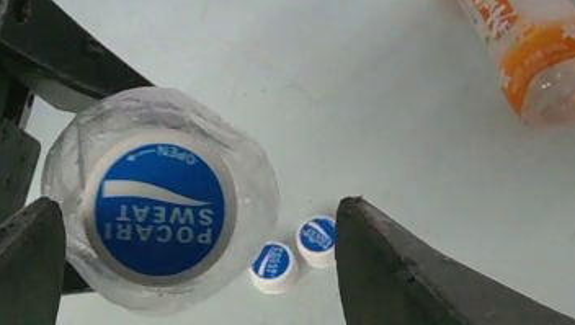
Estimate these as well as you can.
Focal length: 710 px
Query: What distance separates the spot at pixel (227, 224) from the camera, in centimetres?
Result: Roughly 13.1 cm.
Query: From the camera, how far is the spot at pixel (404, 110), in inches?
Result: Roughly 20.1 in.
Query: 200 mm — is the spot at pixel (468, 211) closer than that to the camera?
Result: Nope.
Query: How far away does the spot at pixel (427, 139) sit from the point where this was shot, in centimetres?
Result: Roughly 49.3 cm.
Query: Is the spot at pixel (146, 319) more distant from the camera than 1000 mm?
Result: Nope.
